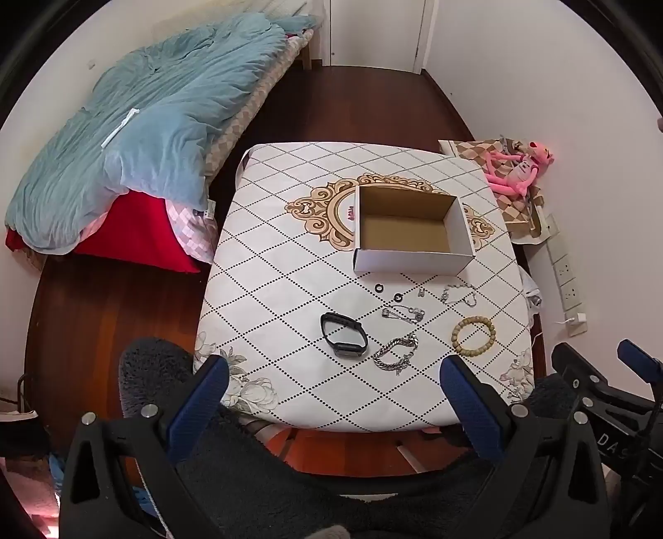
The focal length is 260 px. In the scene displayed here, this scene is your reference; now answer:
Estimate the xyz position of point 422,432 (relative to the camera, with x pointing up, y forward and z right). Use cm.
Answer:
(-47.5, 67.0, 28.0)

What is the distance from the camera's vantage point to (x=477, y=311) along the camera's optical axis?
372mm

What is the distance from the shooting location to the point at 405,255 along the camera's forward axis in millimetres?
342

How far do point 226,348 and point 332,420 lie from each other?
18.4 cm

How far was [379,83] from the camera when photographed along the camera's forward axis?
1.567 m

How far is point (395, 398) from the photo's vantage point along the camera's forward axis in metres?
0.321

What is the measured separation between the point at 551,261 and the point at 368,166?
29.73 inches

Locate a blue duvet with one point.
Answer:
(137, 125)

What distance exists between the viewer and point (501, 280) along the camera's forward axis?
0.395 metres

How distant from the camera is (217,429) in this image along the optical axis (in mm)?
264

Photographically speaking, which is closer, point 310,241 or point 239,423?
point 239,423

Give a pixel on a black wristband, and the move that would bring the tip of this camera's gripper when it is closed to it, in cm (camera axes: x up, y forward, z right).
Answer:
(344, 334), offset (-4.0, 22.9, 1.5)

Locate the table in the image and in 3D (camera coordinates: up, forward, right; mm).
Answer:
[290,290], at (-13, 384, -66)

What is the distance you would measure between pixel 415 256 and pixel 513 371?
0.262 m

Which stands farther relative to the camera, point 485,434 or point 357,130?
point 357,130

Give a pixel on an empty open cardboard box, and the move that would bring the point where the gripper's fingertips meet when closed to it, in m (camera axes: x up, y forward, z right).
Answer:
[408,226], offset (0.134, 0.302, 0.133)

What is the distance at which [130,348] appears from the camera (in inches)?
10.65

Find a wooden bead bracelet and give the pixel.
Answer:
(473, 336)

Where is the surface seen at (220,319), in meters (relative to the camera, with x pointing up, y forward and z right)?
(-0.057, 0.363, -0.176)

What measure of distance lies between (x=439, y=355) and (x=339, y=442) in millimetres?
509

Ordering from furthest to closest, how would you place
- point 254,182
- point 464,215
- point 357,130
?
point 357,130
point 254,182
point 464,215

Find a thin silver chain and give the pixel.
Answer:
(459, 293)

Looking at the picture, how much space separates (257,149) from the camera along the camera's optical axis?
0.525 meters
